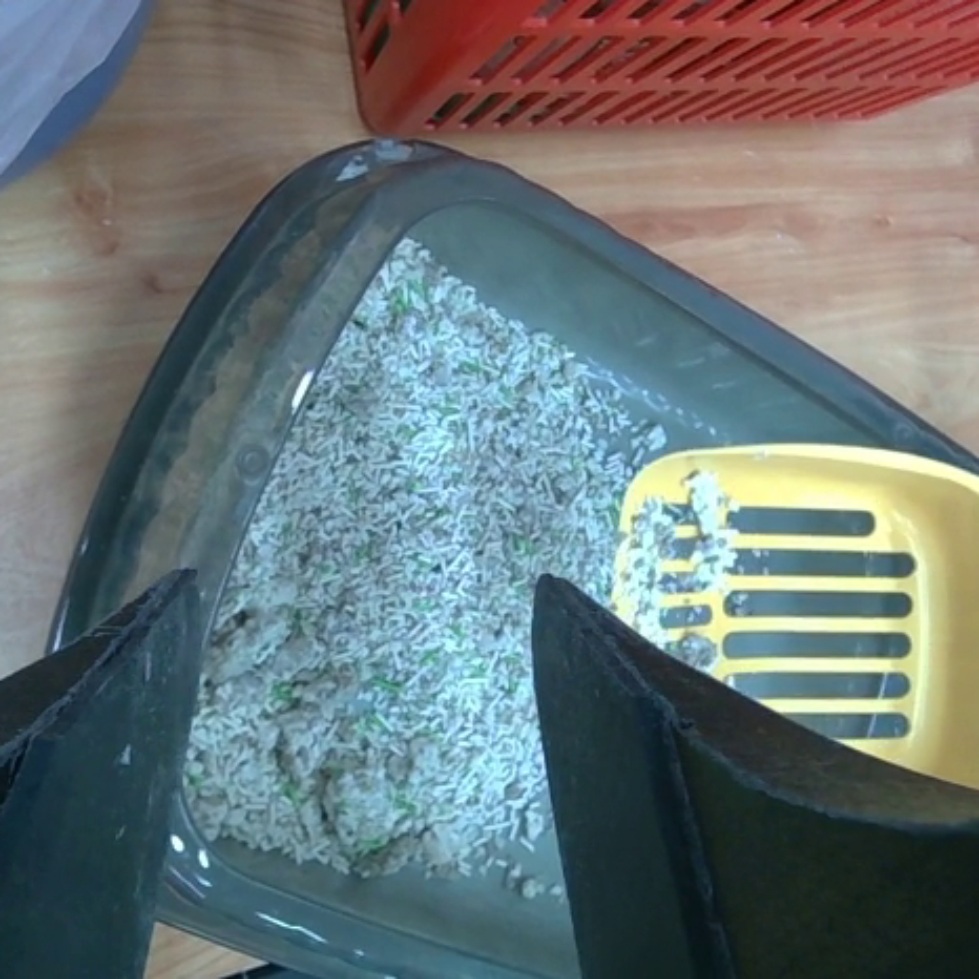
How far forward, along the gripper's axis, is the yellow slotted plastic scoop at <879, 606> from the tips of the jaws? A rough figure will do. ~4 centimeters
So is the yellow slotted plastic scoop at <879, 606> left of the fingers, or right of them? right
